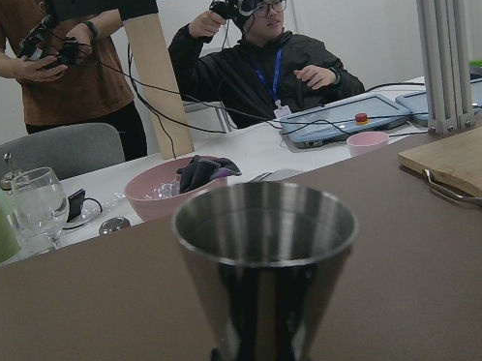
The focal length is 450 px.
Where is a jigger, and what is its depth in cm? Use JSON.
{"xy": [266, 246], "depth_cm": 17.8}
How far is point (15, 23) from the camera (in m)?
1.463
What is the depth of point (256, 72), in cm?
158.8
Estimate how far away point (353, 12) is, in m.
2.795
